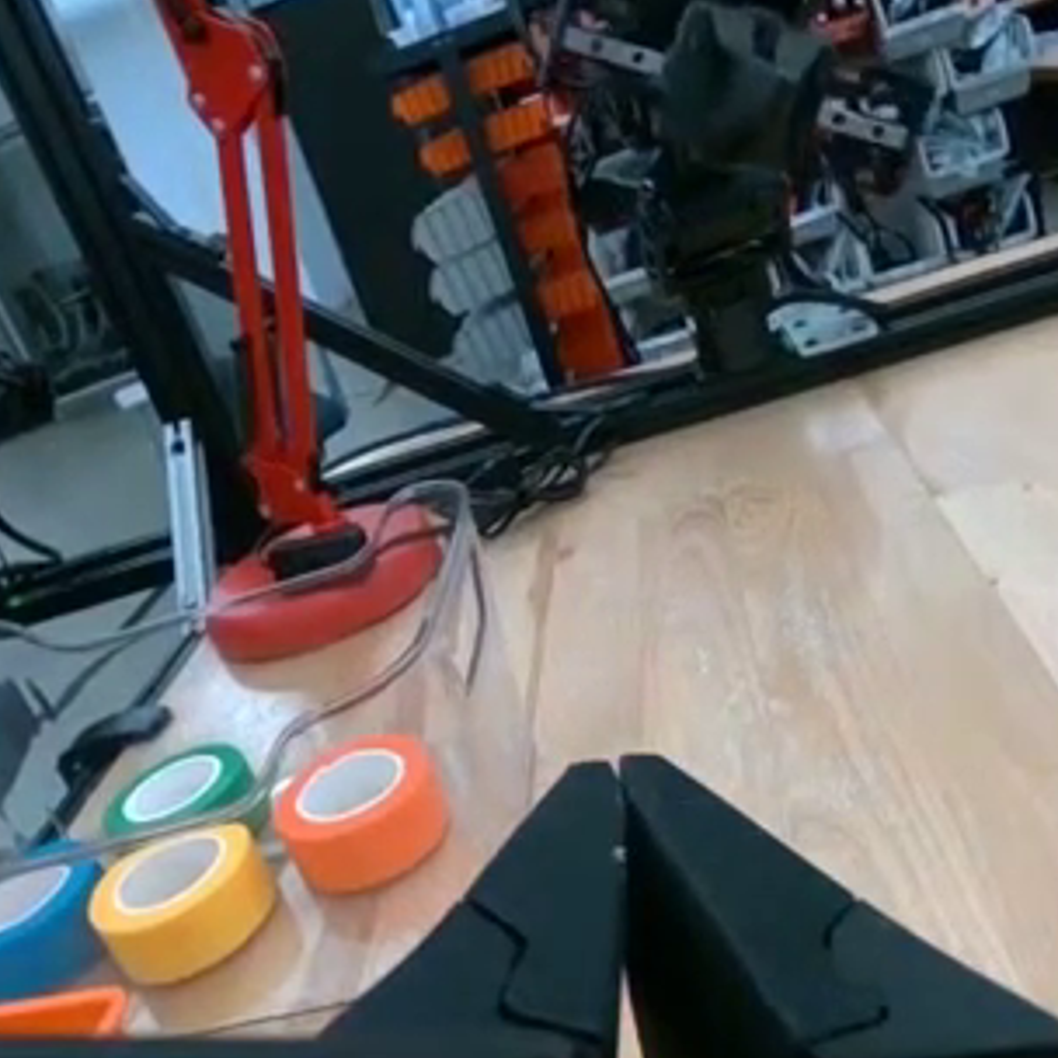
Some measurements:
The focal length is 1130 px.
### If the yellow tape roll at pixel x=186, y=896 were pushed a little toward the right edge of the frame, would it get farther from the centre?
no

### If this photo were mirrored by mistake, on which side of the orange roll at pixel x=363, y=816 would the green roll at pixel x=200, y=777 appear, left or right?
right

### If the centre marker had to be moved to sit on the yellow tape roll at pixel x=186, y=896, should the marker go right or left?
left

### If the green roll at pixel x=200, y=777 and the orange roll at pixel x=363, y=816 traded places, would the orange roll at pixel x=363, y=816 then be on the left or right of the green roll at pixel x=200, y=777 in the photo?
left

